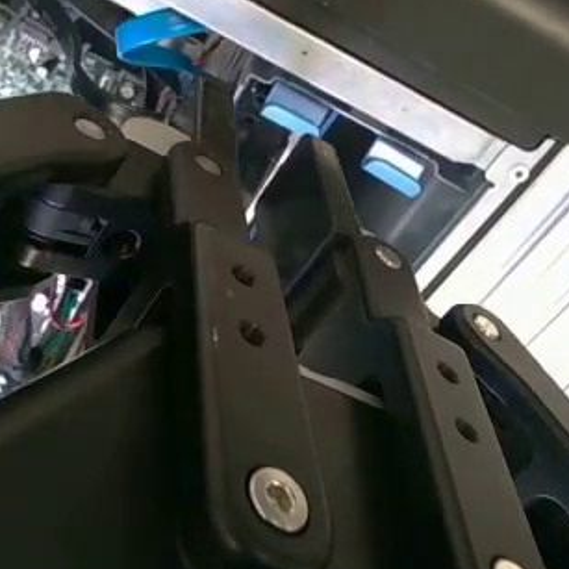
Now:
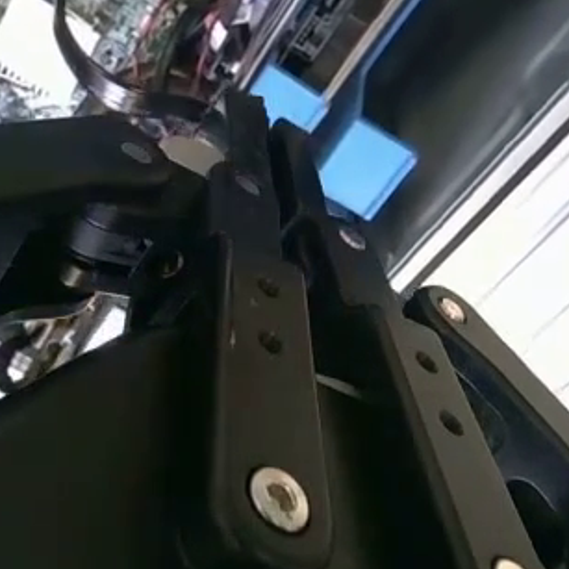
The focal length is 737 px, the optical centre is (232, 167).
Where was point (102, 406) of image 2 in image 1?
on the gripper
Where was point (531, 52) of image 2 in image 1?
[390, 225]
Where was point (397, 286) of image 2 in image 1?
hidden
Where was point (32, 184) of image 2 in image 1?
on the gripper
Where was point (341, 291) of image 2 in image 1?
on the gripper
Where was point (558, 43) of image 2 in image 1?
[406, 227]
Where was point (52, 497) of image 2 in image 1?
on the gripper
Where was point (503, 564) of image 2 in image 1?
on the gripper
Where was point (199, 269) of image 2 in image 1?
on the gripper
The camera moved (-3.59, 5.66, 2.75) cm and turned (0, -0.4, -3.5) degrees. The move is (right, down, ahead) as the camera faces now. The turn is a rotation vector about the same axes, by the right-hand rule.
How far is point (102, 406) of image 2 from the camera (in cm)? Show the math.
Same point in image 1: it moves with the camera, so can't triangulate
Depth by eye: about 7.5 cm
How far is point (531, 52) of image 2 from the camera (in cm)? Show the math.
Same point in image 1: (390, 225)
Lens distortion: small
Corrected for the turn = (390, 225) rotated by (0, 0.4, 3.5) degrees = (392, 235)
Disparity in y = 235 - 52 = 183 px
Pixels from centre = 235 - 167 = 68 px
Depth = (focal length * move down - pixels from centre * move ahead) / disparity = (737 * 5.66 - 68 * 2.75) / 183 = (4171.42 - 187) / 183 = 3984.42 / 183 = 21.8 cm
